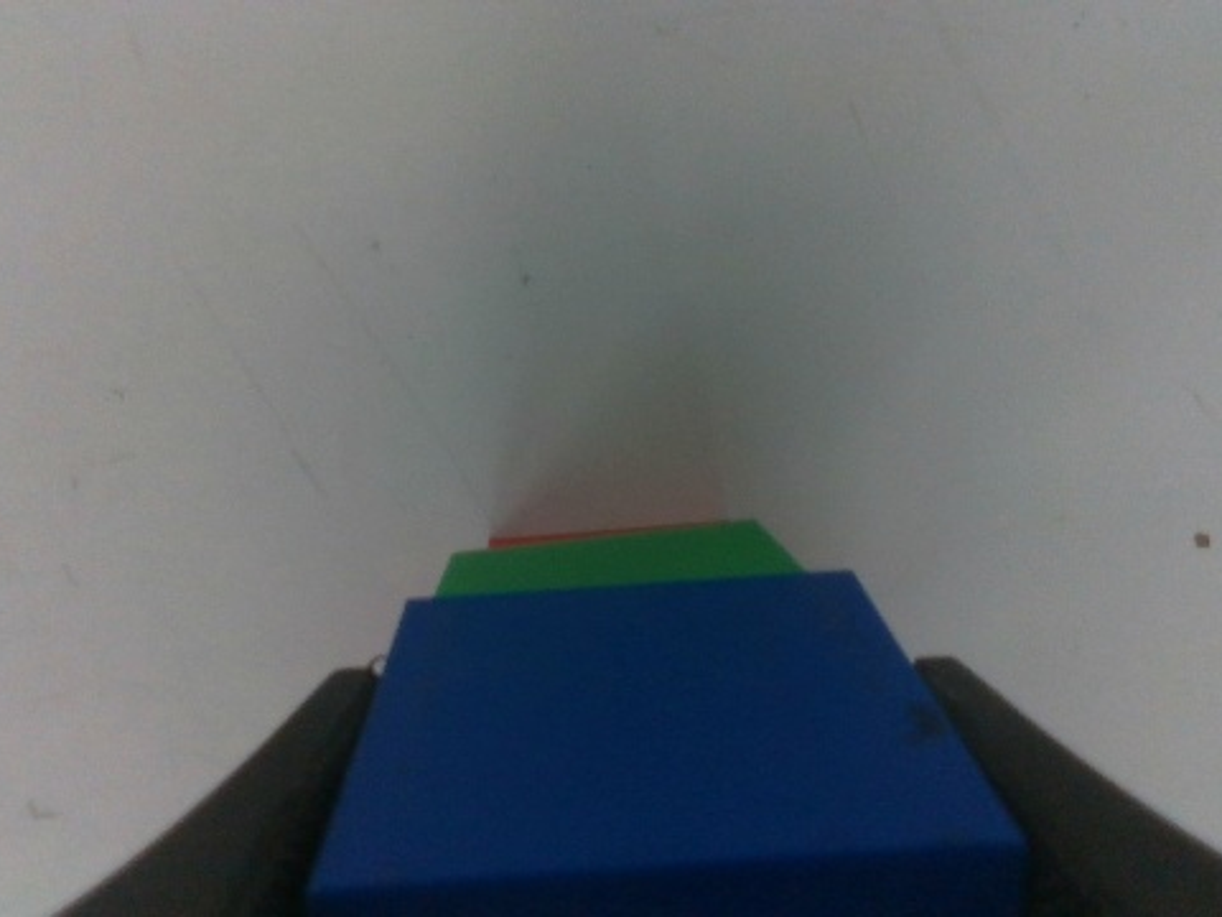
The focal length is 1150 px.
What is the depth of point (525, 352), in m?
0.231
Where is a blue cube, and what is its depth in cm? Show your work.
Position in the image: (653, 750)
Endpoints: (360, 745), (961, 745)
Size in the image = 961 − 360 = 601 px
Real size ≈ 5.3 cm
Depth = focal length × real size / size in the image = 1150 × 5.3 / 601 = 10.1 cm
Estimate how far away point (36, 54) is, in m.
0.223
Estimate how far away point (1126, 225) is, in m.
0.231
